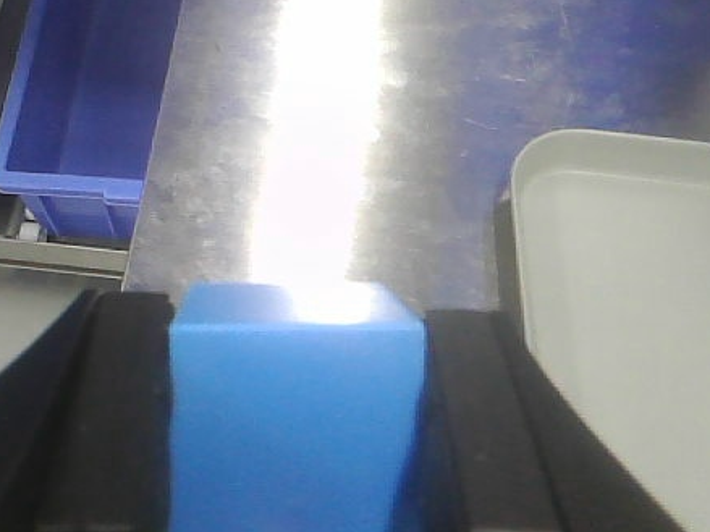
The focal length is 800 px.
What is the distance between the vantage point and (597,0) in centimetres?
38.7

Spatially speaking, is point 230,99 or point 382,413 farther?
point 230,99

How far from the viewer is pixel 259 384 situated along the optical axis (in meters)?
0.10

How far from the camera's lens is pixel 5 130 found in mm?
702

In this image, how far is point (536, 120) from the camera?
0.34 m

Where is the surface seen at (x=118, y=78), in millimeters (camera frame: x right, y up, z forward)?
(-288, 229, 943)

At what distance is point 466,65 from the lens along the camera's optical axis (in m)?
0.35

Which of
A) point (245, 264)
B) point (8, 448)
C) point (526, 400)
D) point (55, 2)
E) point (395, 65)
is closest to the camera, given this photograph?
point (8, 448)

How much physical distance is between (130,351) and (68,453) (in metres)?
0.02

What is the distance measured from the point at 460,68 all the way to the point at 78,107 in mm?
681

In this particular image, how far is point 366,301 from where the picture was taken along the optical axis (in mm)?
115

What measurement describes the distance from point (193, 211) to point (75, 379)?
0.666 feet

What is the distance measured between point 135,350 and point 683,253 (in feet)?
0.87

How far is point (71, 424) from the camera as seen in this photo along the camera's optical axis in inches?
3.54

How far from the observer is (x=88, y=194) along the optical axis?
0.72m

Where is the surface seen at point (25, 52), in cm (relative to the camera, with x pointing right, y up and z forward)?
(-31.5, 20.4, 72.8)

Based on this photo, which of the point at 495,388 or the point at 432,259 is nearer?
the point at 495,388

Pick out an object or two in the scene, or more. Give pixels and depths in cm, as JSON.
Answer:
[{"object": "grey tray", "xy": [665, 322], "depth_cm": 30.6}, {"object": "blue block", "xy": [293, 419], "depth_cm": 10.7}]
